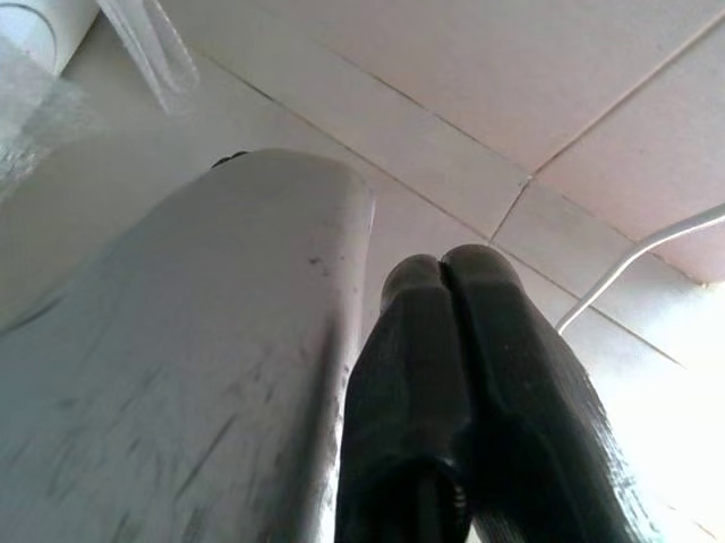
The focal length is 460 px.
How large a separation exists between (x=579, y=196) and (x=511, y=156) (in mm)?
88

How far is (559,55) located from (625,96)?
61mm

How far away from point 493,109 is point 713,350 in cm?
34.3

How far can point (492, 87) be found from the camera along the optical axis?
444mm

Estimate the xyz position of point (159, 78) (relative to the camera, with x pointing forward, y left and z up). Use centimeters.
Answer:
(43.8, 19.6, 18.2)

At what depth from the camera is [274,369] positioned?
79 mm

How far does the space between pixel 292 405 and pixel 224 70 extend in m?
0.492

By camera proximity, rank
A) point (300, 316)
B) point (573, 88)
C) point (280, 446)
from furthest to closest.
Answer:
1. point (573, 88)
2. point (300, 316)
3. point (280, 446)

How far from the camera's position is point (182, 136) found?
1.560 ft

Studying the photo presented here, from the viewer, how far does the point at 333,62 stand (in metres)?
0.486

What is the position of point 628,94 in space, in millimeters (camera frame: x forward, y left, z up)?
(351, -205, 134)

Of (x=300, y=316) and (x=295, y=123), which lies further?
(x=295, y=123)

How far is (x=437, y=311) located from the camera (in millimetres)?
67

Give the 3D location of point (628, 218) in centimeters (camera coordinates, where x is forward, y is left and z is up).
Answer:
(48.6, -28.3, 5.2)

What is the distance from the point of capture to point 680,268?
498 mm

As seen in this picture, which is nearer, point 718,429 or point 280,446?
point 280,446

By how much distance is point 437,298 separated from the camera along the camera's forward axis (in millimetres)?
70

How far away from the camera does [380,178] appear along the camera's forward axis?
1.566ft

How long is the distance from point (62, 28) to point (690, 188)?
1.803 ft

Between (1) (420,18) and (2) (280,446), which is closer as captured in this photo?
(2) (280,446)

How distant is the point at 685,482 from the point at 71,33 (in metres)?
0.704

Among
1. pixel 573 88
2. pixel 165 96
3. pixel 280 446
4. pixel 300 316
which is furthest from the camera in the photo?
pixel 165 96

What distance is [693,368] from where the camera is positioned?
18.77 inches
